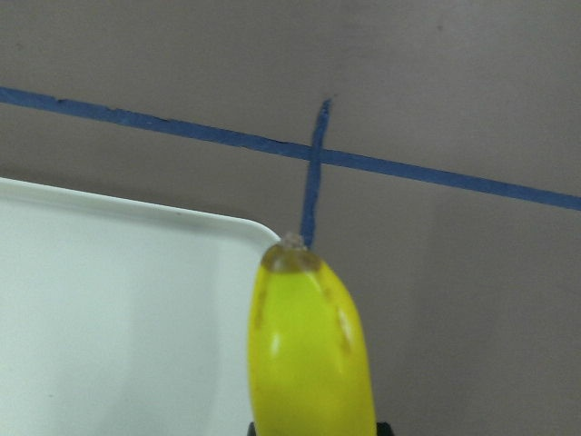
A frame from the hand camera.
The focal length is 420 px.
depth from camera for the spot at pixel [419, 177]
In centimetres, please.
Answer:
The depth is 29.8 cm.
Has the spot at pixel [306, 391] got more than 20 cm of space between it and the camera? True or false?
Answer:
False.
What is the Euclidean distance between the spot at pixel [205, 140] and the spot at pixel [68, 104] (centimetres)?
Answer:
approx 8.8 cm
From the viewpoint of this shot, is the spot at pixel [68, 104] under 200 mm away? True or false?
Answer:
False.
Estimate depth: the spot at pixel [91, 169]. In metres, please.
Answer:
It's 0.266 m away.
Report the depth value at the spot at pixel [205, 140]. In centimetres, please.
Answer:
The camera is 27.8 cm from the spot at pixel [205, 140].
